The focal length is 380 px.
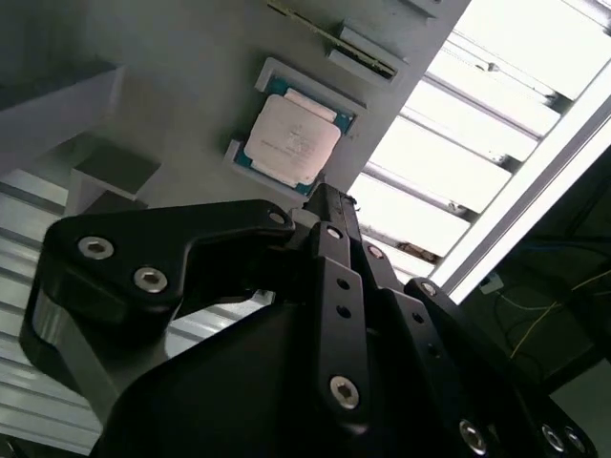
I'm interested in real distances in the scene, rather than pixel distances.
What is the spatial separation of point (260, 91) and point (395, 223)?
0.122m

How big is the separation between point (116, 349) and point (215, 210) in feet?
0.147

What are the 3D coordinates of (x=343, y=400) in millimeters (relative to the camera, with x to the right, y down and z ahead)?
(6, 28, 61)

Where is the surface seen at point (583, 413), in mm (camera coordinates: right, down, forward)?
(1084, 724, 1450)

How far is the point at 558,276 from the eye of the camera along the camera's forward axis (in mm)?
1242

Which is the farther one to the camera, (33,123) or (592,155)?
(592,155)

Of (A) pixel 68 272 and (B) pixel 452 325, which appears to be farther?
(B) pixel 452 325

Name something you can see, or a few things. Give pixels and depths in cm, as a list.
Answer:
- cpu [291,140]: 20.2 cm
- holder tray [192,57]: 19.5 cm

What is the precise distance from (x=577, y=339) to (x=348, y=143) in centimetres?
164.6

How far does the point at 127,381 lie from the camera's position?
0.063m

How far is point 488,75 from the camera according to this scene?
201 mm

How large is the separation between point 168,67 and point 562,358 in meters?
1.799

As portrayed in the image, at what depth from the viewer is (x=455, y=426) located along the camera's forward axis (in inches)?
2.54

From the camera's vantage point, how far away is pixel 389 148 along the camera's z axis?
0.223 meters

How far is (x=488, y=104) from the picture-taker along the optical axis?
0.209 meters

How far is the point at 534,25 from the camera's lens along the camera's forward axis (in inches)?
7.37

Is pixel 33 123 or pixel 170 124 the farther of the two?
pixel 170 124

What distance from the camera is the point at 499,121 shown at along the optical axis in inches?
8.40
